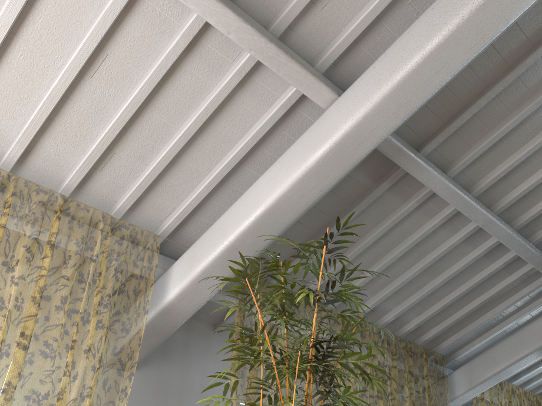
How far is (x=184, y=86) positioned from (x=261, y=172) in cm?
98

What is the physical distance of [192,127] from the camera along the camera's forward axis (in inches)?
143

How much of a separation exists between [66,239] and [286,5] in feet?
26.2

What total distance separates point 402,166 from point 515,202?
1728mm

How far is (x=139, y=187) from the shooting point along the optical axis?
3.87 meters

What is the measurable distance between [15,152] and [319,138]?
6.61 ft

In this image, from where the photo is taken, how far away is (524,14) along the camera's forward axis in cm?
369

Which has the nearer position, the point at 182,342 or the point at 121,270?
the point at 182,342

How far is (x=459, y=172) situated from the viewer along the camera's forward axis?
463 centimetres

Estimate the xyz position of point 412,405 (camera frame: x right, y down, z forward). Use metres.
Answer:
(3.70, 5.33, 13.68)

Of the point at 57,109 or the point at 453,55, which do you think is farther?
the point at 57,109

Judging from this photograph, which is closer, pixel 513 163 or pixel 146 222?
pixel 146 222

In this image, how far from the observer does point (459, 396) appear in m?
6.57

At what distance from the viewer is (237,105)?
367 centimetres

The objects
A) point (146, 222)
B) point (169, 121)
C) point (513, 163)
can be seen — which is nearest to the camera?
point (169, 121)

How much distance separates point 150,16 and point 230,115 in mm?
881

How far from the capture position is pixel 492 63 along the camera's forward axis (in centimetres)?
392

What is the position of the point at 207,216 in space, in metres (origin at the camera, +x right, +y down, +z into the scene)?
(-0.53, 0.11, 4.32)

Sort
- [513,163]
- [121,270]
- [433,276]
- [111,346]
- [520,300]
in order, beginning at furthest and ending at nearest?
[121,270], [111,346], [520,300], [433,276], [513,163]

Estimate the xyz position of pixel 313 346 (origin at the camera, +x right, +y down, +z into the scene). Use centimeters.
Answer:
(26, 89, 320)

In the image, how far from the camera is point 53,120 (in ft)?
11.3

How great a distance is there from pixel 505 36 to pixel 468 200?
1381mm

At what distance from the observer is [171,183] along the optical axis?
13.1 feet
